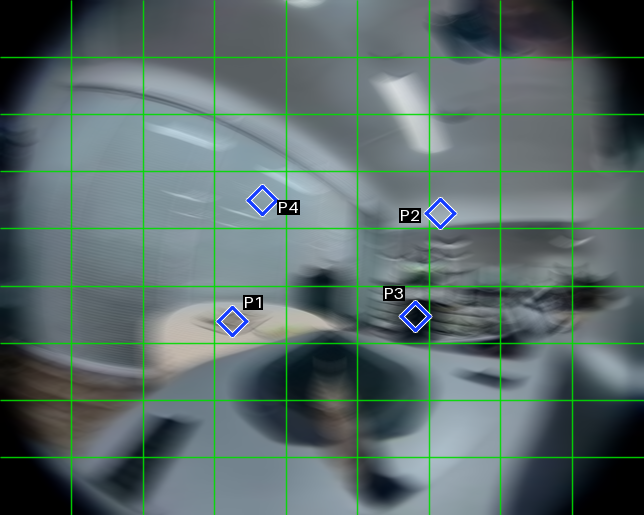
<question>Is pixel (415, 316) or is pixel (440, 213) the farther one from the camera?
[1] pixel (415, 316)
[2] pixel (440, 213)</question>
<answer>[2] pixel (440, 213)</answer>
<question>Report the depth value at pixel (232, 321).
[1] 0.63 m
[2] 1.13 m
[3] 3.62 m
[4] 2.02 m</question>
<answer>[1] 0.63 m</answer>
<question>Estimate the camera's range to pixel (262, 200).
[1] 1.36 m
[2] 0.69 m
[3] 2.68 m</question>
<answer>[1] 1.36 m</answer>
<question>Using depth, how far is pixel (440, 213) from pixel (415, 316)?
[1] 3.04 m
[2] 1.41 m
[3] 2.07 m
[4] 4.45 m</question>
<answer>[3] 2.07 m</answer>
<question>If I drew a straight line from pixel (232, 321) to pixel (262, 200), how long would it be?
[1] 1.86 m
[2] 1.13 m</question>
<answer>[2] 1.13 m</answer>
